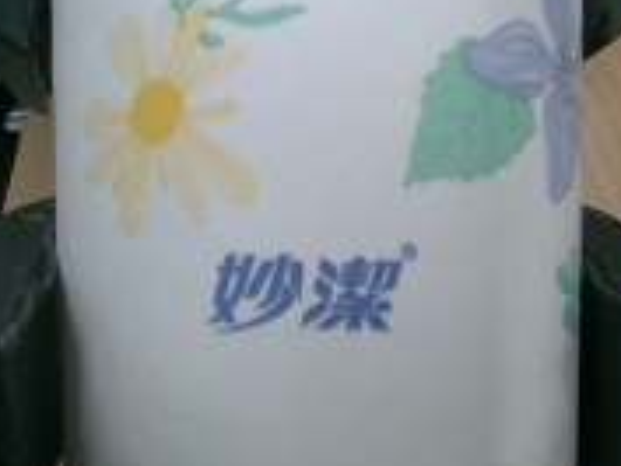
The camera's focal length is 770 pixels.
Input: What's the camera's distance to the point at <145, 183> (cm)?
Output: 6.4 cm
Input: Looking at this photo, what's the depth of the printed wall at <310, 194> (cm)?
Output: 6.2 cm
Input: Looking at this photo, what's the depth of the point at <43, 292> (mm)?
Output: 69 mm
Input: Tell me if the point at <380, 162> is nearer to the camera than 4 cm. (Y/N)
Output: N
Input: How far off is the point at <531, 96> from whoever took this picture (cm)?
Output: 6.8 cm
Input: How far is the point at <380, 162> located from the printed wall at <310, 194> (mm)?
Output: 6 mm
